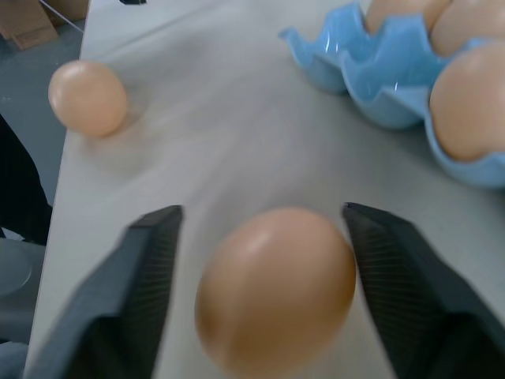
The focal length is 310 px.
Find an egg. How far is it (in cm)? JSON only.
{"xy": [276, 288], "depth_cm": 7.4}
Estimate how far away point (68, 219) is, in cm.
14.9
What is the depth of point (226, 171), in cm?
15.3
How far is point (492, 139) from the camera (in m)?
0.098
